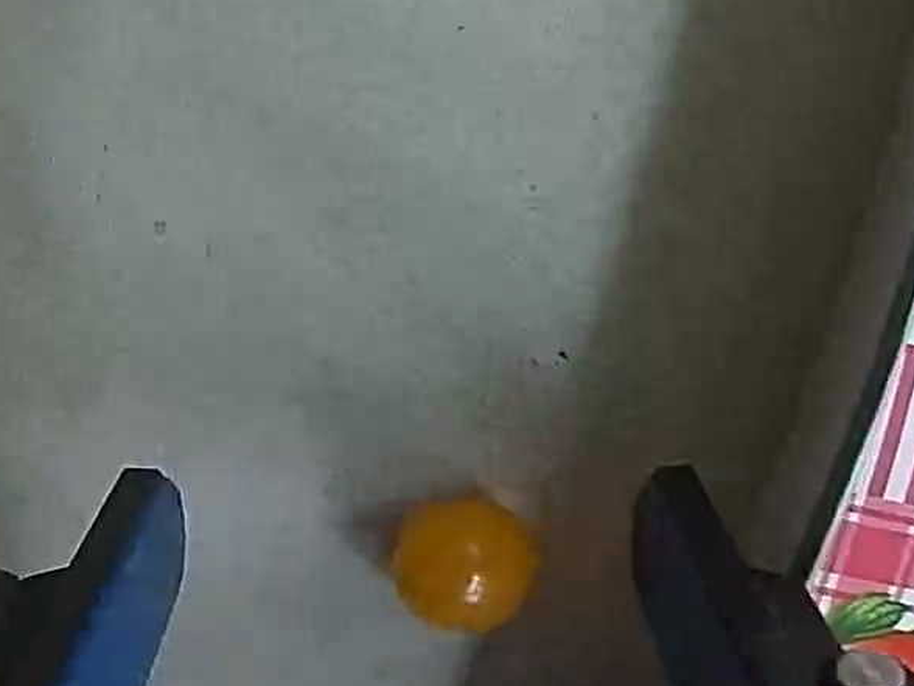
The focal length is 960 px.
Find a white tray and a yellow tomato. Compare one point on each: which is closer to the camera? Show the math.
White tray: at (345, 31), depth ≈ 15.6 cm
Yellow tomato: at (467, 559), depth ≈ 13.2 cm
Comparison: 13.2 < 15.6
Answer: yellow tomato
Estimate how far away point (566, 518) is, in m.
0.144
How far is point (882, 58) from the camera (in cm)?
13.2
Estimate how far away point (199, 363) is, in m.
0.161
